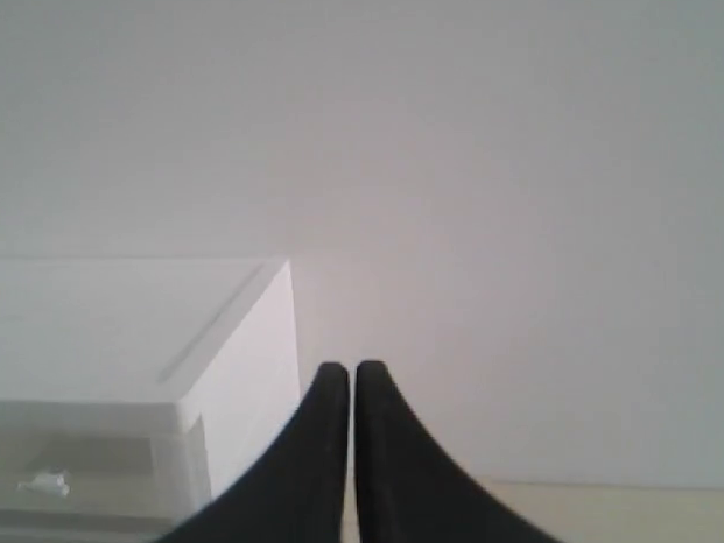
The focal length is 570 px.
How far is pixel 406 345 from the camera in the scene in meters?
0.555

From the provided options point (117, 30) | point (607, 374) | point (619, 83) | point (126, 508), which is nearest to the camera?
point (126, 508)

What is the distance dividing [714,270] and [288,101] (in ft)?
1.287

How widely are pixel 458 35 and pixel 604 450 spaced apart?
40.6 centimetres

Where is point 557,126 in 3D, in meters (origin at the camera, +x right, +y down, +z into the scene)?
(0.162, -0.121, 0.475)

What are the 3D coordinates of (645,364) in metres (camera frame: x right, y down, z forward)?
(0.256, 0.083, 0.530)

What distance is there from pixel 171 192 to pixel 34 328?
0.165 meters

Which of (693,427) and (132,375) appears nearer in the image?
(132,375)

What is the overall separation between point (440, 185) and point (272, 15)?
202 millimetres

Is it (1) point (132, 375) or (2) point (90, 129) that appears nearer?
(1) point (132, 375)

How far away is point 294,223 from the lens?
0.530 m

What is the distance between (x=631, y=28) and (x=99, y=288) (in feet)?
1.625

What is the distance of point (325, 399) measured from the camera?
9.8 centimetres

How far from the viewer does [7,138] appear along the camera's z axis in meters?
0.540

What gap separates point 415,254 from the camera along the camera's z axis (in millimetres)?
525

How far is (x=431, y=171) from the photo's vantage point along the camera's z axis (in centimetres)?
49.9

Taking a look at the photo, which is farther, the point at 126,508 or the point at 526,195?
the point at 526,195

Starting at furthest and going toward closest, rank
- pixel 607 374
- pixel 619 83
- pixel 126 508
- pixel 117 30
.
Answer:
pixel 607 374
pixel 117 30
pixel 619 83
pixel 126 508

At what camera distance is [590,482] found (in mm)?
575

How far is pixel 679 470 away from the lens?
22.00 inches

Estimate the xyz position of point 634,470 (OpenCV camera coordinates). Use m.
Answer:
(0.261, 0.190, 0.565)

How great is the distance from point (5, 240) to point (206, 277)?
22.6 cm

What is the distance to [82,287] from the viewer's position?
523mm
